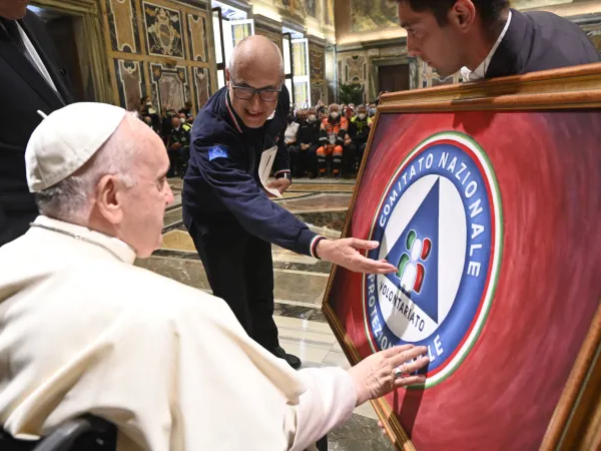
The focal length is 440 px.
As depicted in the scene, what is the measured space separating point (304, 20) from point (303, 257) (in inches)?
685

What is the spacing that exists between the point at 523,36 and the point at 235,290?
4.84 ft

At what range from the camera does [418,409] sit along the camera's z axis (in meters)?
0.94

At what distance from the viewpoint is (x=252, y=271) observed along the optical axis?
7.29 ft

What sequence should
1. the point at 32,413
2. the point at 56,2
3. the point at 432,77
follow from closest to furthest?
the point at 32,413 → the point at 56,2 → the point at 432,77

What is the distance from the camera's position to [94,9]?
9.01 metres

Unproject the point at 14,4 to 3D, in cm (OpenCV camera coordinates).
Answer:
(-95, -73, 144)

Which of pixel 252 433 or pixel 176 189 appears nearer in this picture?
pixel 252 433

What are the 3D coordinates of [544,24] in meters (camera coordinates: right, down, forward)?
(0.59, -0.49, 1.09)

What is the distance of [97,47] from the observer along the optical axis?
916cm

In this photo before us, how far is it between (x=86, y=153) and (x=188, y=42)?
41.0ft

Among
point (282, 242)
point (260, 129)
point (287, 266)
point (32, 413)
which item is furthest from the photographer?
point (287, 266)

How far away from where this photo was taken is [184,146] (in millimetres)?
9804

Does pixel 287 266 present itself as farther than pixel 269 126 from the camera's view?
Yes

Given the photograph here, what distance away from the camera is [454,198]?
0.99 m

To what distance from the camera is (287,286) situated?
360 cm

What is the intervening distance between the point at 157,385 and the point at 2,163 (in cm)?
119

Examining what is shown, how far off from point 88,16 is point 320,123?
17.3 ft

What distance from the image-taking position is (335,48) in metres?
22.0

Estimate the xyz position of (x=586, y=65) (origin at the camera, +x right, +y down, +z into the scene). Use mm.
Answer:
(449, -251, 707)

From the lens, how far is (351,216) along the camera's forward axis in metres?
1.58

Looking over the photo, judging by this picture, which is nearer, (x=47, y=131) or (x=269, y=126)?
(x=47, y=131)

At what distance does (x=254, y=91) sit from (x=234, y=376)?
1.16 m
